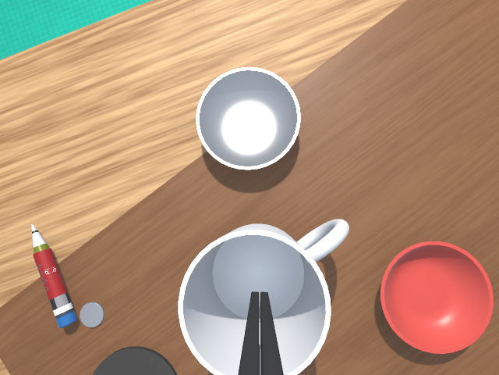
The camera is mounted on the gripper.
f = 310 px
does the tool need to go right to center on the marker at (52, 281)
Nope.
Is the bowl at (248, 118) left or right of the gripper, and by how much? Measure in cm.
Left 1.0 cm.
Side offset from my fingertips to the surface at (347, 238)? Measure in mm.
Right 81 mm.
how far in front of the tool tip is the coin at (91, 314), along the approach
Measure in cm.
9.5 cm.
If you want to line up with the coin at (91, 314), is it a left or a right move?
Left.
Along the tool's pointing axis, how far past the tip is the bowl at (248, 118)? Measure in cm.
15.2 cm.
